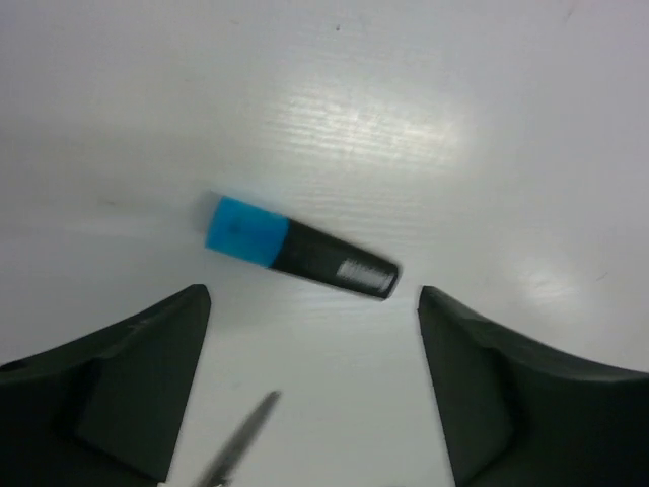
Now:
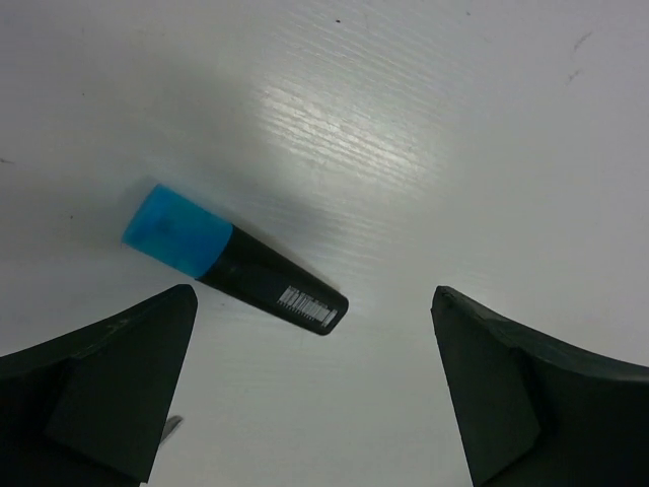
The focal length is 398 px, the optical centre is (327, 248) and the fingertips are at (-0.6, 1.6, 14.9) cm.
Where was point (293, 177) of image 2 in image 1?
[328, 167]
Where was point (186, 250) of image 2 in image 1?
[254, 244]
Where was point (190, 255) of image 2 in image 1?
[258, 248]
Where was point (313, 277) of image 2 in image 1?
[364, 251]
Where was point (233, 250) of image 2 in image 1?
[292, 239]
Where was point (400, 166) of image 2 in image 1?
[419, 138]
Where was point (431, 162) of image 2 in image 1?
[448, 128]
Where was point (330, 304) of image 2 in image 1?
[384, 272]
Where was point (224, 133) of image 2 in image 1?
[264, 144]
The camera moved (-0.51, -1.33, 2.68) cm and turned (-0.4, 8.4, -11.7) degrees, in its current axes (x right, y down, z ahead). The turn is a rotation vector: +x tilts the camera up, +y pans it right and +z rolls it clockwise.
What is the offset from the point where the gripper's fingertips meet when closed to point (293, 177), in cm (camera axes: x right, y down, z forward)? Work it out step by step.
Same point in image 1: (328, 167)
Lens distortion: small
Corrected for the turn = (328, 167) rotated by (0.4, -8.4, 11.7) degrees = (287, 159)
Shift in y = 159 − 177 = -18 px
Pixels from centre = 159 − 248 = -89 px
Depth = (focal length × move down − pixels from centre × move ahead) ÷ shift = (398 × (-1.33) − (-89) × 2.68) ÷ (-18) = (-529.34 − (-238.52)) ÷ (-18) = -290.82 ÷ (-18) = 16.2 cm
Right of the camera = (x − centre x) × depth ÷ focal length = (293 − 327) × 16.2 ÷ 398 = -1.4 cm
Down from the camera = (y − centre y) × depth ÷ focal length = (177 − 248) × 16.2 ÷ 398 = -2.9 cm
From the fingertips = (right, down, depth) − fingertips = (-1.4, -2.9, 16.2) − (-0.6, 1.6, 14.9) = (-0.8, -4.5, 1.3) cm
Would closing now pinch that exact spot? no
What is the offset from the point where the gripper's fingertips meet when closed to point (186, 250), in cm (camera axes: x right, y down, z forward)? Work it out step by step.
Same point in image 1: (254, 244)
Lens distortion: small
Corrected for the turn = (254, 244) rotated by (0.4, -8.4, 11.7) degrees = (195, 220)
Shift in y = 220 − 250 = -30 px
Pixels from centre = 220 − 248 = -28 px
Depth = (focal length × move down − pixels from centre × move ahead) ÷ shift = (398 × (-1.33) − (-28) × 2.68) ÷ (-30) = (-529.34 − (-75.04)) ÷ (-30) = -454.3 ÷ (-30) = 15.1 cm
Right of the camera = (x − centre x) × depth ÷ focal length = (186 − 327) × 15.1 ÷ 398 = -5.3 cm
Down from the camera = (y − centre y) × depth ÷ focal length = (250 − 248) × 15.1 ÷ 398 = 0.1 cm
From the fingertips = (right, down, depth) − fingertips = (-5.3, 0.1, 15.1) − (-0.6, 1.6, 14.9) = (-4.7, -1.5, 0.2) cm
Would closing now pinch that exact spot? maybe
